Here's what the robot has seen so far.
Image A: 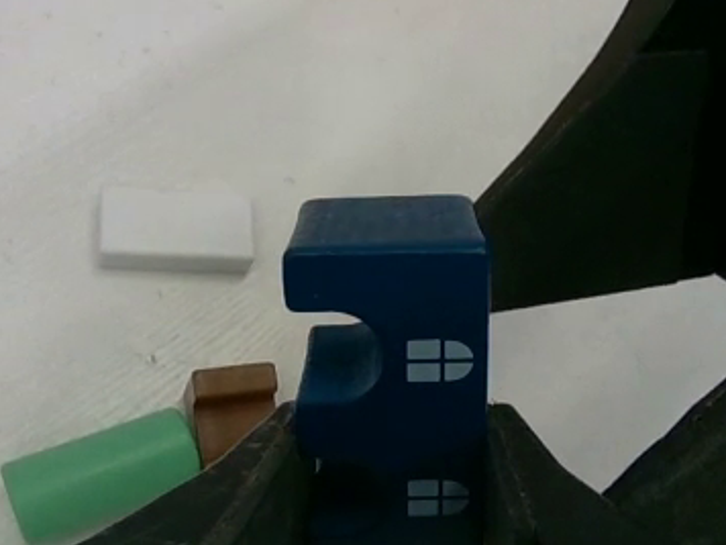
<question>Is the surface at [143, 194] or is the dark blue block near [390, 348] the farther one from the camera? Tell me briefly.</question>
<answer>The surface at [143, 194] is deeper.</answer>
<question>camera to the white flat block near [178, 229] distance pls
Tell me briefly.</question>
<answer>The white flat block near [178, 229] sits about 32.5 centimetres away.</answer>
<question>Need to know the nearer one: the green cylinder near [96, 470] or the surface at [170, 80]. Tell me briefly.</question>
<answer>The green cylinder near [96, 470] is closest.</answer>
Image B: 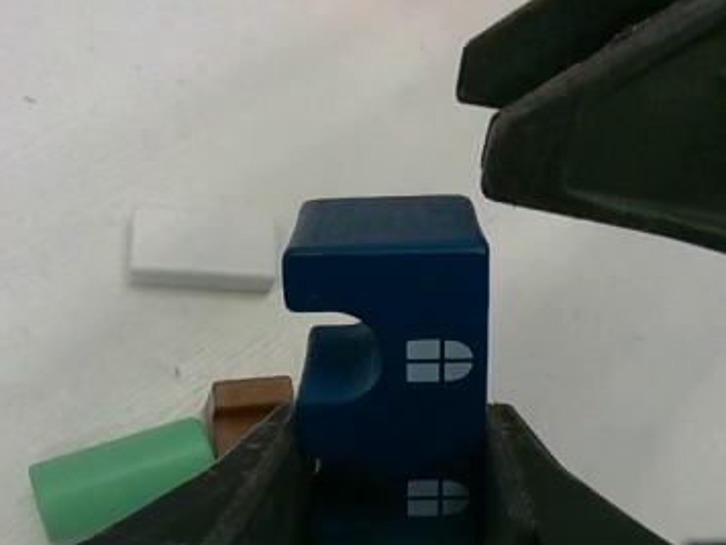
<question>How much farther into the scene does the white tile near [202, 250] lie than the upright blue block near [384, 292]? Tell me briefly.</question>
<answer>22.4 centimetres farther.</answer>
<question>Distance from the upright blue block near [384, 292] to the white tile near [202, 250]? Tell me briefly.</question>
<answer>Somewhere around 23.5 centimetres.</answer>
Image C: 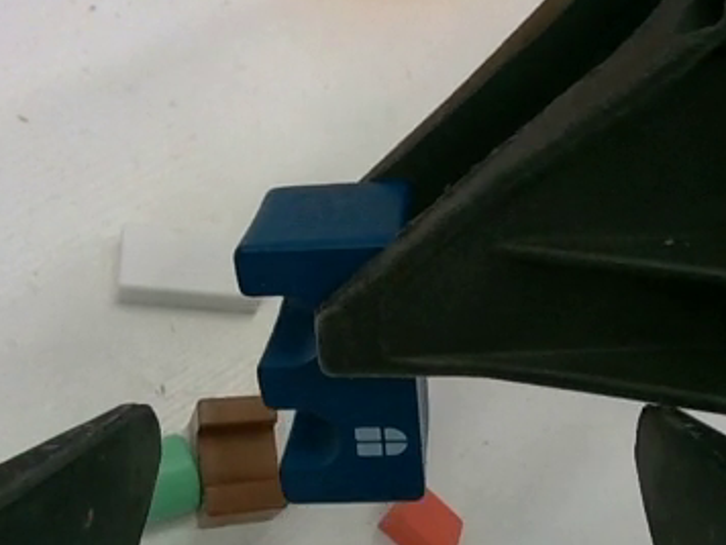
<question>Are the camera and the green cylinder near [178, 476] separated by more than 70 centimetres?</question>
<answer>No</answer>
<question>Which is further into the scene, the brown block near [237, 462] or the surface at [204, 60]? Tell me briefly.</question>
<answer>I think the surface at [204, 60].</answer>
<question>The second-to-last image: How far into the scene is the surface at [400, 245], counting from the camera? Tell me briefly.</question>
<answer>Its depth is about 11.4 centimetres.</answer>
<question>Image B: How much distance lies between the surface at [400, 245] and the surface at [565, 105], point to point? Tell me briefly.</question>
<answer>Approximately 3.3 centimetres.</answer>
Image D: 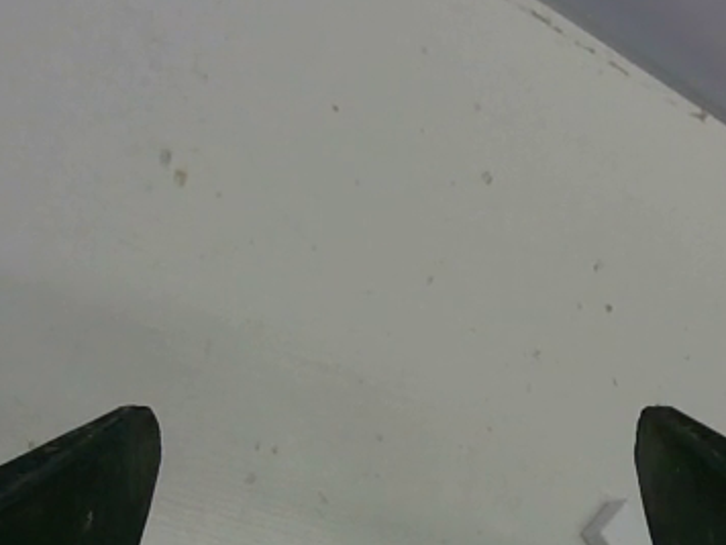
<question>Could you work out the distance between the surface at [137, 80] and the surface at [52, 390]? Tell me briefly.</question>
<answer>Somewhere around 14.7 centimetres.</answer>
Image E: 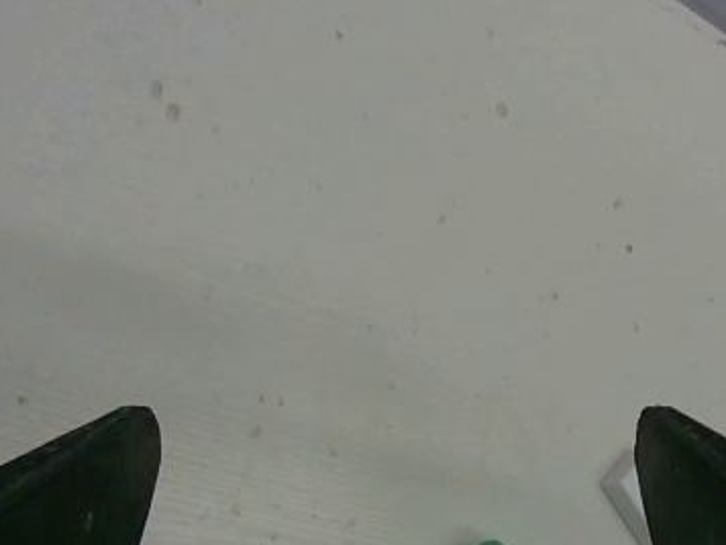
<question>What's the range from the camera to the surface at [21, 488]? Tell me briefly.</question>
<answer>Maybe 10.5 centimetres.</answer>
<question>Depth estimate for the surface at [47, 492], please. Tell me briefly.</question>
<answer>About 11.0 centimetres.</answer>
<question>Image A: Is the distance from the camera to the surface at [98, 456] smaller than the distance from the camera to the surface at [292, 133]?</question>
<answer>Yes</answer>
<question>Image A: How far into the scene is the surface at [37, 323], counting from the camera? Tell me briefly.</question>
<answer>The camera is 30.6 centimetres from the surface at [37, 323].</answer>
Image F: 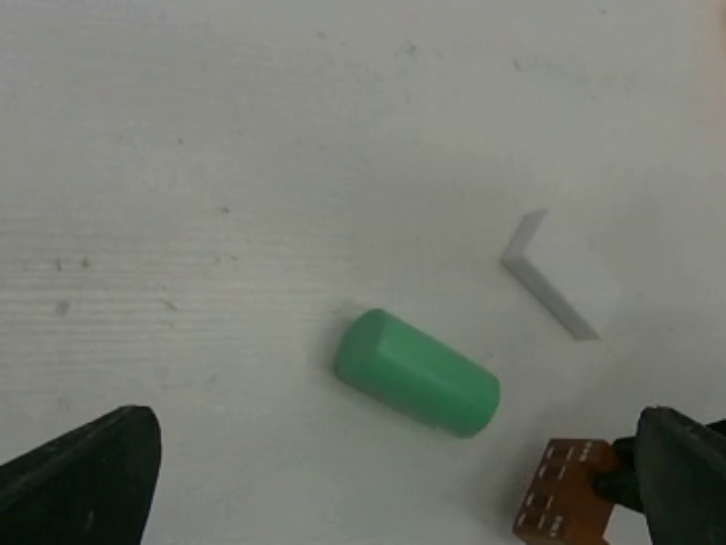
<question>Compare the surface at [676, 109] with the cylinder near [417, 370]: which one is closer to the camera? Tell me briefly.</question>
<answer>Should be the cylinder near [417, 370].</answer>
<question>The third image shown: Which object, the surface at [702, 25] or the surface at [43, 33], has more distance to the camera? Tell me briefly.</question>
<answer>It would be the surface at [43, 33].</answer>
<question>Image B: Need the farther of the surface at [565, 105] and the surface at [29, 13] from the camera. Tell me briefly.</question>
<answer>My answer is the surface at [29, 13].</answer>
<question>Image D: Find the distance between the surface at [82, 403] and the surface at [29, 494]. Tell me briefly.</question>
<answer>~21.2 centimetres</answer>
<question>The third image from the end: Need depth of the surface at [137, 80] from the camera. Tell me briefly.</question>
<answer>Approximately 37.1 centimetres.</answer>
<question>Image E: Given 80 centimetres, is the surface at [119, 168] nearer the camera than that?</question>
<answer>Yes</answer>
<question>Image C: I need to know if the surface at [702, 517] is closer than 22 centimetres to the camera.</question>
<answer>Yes</answer>
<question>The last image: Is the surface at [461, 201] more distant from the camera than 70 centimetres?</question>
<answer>No</answer>
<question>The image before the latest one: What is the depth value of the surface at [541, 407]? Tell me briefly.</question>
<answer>Depth: 38.3 centimetres.</answer>
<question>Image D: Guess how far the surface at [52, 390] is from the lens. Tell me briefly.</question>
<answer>Maybe 30.4 centimetres.</answer>
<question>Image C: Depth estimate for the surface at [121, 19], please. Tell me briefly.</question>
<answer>It's about 40.8 centimetres away.</answer>
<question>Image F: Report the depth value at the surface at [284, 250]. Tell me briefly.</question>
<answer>About 30.2 centimetres.</answer>
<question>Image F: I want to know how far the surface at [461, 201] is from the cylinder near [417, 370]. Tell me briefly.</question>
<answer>It's about 8.9 centimetres.</answer>
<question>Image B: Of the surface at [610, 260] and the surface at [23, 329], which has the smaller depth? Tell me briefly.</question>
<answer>It's the surface at [23, 329].</answer>
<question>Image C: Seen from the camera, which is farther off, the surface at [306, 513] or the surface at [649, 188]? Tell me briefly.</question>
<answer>I think the surface at [306, 513].</answer>
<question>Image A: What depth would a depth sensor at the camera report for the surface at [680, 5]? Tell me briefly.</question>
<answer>The surface at [680, 5] sits about 16.6 centimetres away.</answer>
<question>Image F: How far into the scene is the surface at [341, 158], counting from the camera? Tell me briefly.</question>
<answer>Approximately 32.0 centimetres.</answer>
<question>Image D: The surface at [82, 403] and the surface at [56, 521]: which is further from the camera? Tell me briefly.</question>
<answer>The surface at [82, 403] is farther.</answer>
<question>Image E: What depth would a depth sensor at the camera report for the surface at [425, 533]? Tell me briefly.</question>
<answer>Maybe 33.2 centimetres.</answer>
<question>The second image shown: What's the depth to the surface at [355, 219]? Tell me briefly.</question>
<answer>The depth is 12.8 centimetres.</answer>
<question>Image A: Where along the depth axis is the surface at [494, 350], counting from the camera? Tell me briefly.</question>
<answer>I'd estimate 36.2 centimetres.</answer>
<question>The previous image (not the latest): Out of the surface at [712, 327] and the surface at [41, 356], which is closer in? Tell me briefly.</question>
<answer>That would be the surface at [41, 356].</answer>
